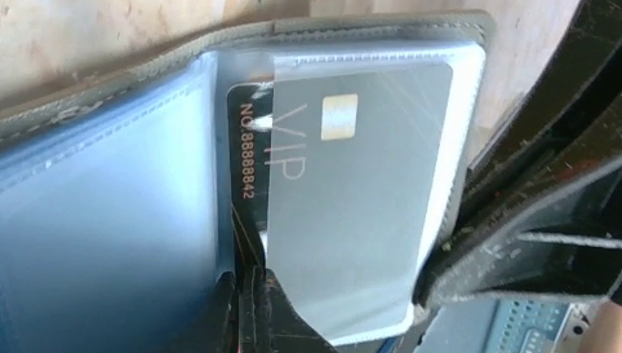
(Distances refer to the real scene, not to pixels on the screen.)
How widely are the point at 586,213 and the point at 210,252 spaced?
137 millimetres

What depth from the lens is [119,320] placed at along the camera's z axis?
10.4 centimetres

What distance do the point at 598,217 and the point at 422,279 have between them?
74 millimetres

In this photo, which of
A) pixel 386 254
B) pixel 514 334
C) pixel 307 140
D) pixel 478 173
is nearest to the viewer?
pixel 307 140

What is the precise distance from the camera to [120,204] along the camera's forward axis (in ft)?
0.32

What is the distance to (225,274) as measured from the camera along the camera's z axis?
13.7 centimetres

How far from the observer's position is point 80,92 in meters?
0.09

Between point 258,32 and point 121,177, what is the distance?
52 millimetres

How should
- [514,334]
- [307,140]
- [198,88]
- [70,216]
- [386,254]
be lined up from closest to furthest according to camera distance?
[70,216] → [198,88] → [307,140] → [386,254] → [514,334]

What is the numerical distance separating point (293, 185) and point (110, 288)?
2.09 inches

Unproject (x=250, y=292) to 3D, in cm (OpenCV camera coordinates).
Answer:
(-1.4, 2.7, 12.7)

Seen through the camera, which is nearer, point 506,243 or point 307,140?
point 307,140

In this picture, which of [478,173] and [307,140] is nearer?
[307,140]

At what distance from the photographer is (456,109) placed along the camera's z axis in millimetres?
145

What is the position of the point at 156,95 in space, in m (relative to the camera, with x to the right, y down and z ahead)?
(-0.028, -0.015, 0.101)

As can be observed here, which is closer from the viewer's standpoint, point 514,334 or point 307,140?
point 307,140

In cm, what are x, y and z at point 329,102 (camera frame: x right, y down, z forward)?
(0.4, -1.7, 13.2)

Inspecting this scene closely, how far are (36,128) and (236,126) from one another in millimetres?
45

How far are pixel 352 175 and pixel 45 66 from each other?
0.08 metres

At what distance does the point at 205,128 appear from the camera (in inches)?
4.54

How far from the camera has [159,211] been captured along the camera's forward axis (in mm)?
107

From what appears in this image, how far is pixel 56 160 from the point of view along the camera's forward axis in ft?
0.28

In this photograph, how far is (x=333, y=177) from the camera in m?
0.14
